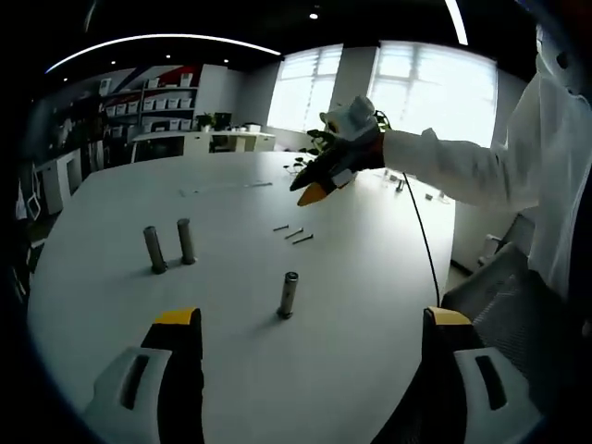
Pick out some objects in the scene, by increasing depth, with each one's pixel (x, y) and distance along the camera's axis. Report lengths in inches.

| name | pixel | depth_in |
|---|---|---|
| metal cylinder | [291, 278] | 7.3 |
| metal cylinder | [159, 265] | 8.2 |
| metal cylinder | [183, 224] | 8.6 |
| white desk | [194, 142] | 90.6 |
| white storage box | [185, 78] | 120.8 |
| white storage box | [172, 103] | 126.5 |

